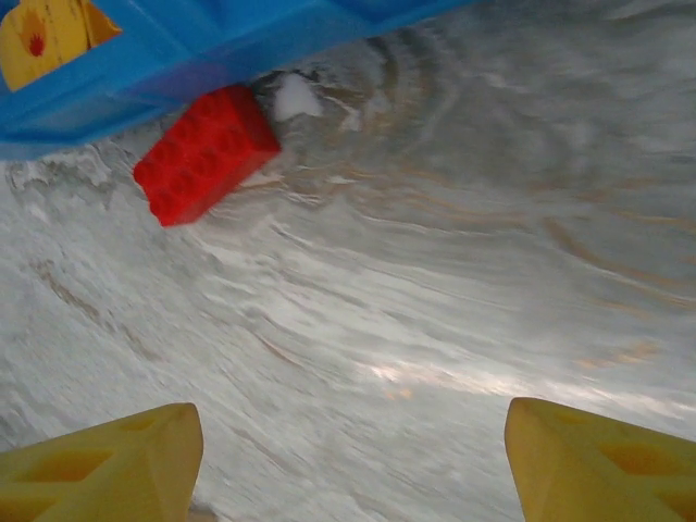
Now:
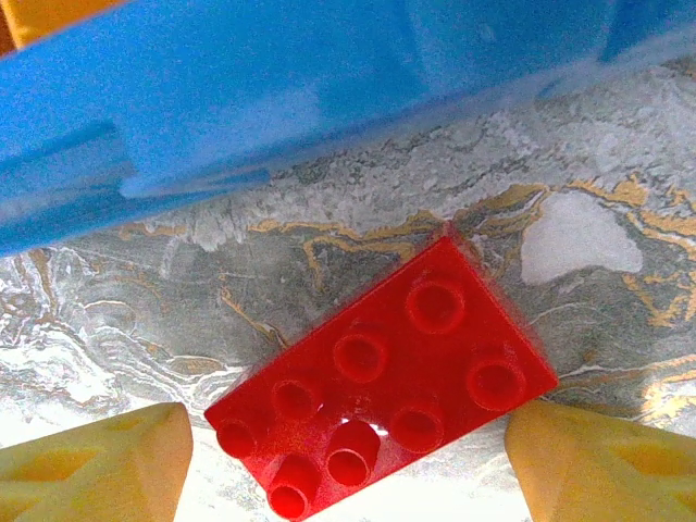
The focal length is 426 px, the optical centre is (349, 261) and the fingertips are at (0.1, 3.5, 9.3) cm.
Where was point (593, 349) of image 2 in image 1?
[302, 157]
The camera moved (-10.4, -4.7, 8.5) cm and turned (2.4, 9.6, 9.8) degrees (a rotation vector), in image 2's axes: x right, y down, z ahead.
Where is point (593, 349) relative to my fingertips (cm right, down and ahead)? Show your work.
In image 1: (302, 157)
Lens distortion: small
Without the rotation = (302, 157) rotated by (-2.4, -9.6, -9.8) degrees = (213, 188)
Shift in x = 213 − 593 = -380 px
Pixels from centre = 213 − 349 = -136 px
Depth = (focal length × move right − pixels from centre × move ahead) ÷ shift = (426 × (-10.4) − (-136) × 8.5) ÷ (-380) = (-4430.4 − (-1156)) ÷ (-380) = -3274.4 ÷ (-380) = 8.6 cm
Right of the camera = (x − centre x) × depth ÷ focal length = (593 − 349) × 8.6 ÷ 426 = 4.9 cm
Down from the camera = (y − centre y) × depth ÷ focal length = (349 − 261) × 8.6 ÷ 426 = 1.8 cm
Offset = (right, down, depth) − fingertips = (4.9, 1.8, 8.6) − (0.1, 3.5, 9.3) = (4.8, -1.7, -0.7) cm
Is that point where the fingertips would close? maybe
